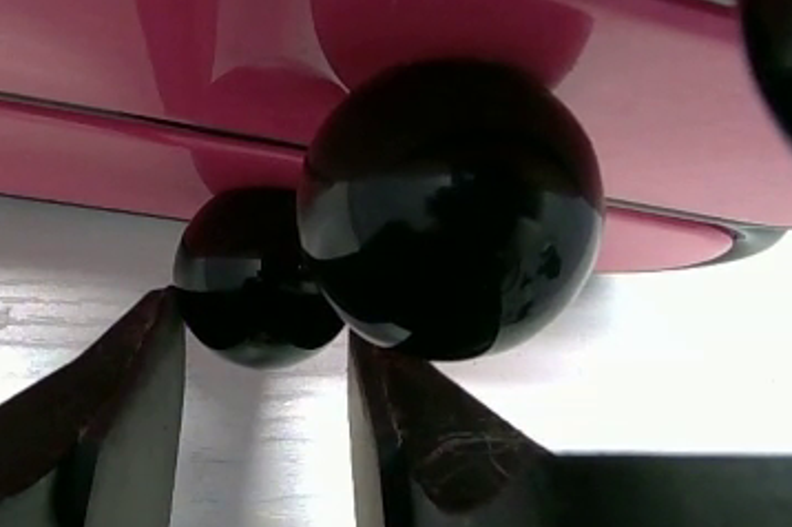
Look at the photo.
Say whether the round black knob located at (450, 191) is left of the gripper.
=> No
